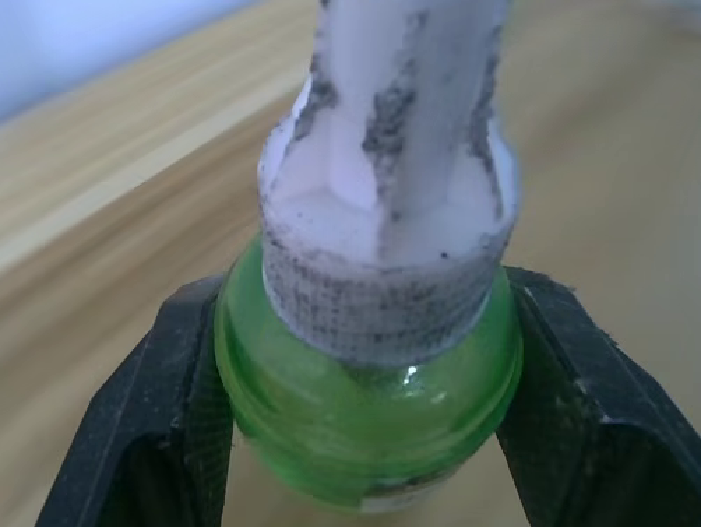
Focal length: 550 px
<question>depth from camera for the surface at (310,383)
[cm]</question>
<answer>~6.3 cm.</answer>
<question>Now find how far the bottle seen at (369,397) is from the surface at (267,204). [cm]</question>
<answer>~2.4 cm.</answer>
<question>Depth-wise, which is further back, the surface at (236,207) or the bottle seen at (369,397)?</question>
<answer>The surface at (236,207).</answer>
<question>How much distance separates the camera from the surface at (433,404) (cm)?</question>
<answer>~6.4 cm.</answer>
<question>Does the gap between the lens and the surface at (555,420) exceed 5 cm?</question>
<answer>Yes.</answer>
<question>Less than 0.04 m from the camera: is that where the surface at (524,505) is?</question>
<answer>No.</answer>
